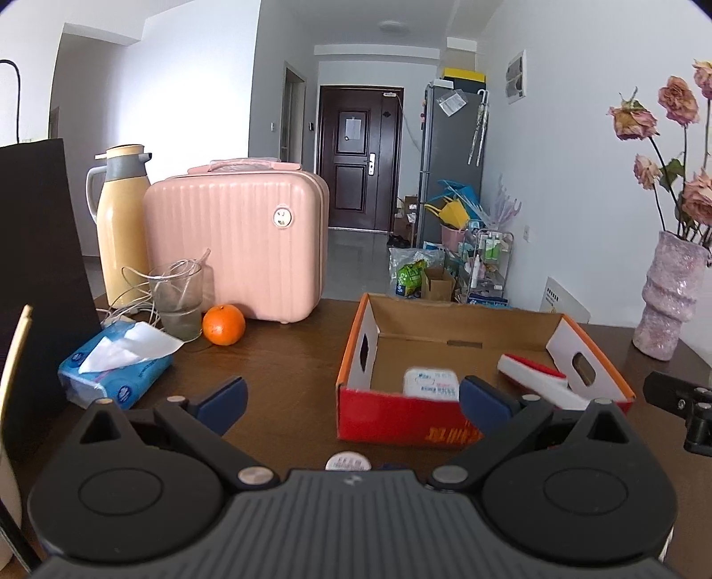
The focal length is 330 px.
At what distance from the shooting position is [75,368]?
0.276 m

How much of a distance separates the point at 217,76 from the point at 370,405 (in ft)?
9.679

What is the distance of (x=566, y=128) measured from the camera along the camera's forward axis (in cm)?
117.0

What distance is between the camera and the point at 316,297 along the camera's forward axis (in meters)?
0.520

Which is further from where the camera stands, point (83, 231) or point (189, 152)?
point (83, 231)

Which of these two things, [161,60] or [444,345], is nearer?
[444,345]

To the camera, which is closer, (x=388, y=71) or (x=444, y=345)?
(x=444, y=345)

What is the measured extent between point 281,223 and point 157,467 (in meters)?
0.426

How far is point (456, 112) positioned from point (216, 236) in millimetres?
2802

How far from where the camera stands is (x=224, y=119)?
2.325 metres

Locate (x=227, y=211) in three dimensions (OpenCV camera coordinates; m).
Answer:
(-0.184, -0.125, 0.449)

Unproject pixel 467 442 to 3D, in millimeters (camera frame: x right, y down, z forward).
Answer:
(112, 143, 293)

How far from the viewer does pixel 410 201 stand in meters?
4.017

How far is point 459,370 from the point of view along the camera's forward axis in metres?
0.438

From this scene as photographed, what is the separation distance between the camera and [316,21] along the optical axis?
9.113 ft

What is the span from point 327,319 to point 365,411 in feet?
0.925

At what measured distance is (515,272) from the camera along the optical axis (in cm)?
186.7

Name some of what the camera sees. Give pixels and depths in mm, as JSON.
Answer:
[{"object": "brown tabletop", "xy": [285, 370], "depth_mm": 418}]
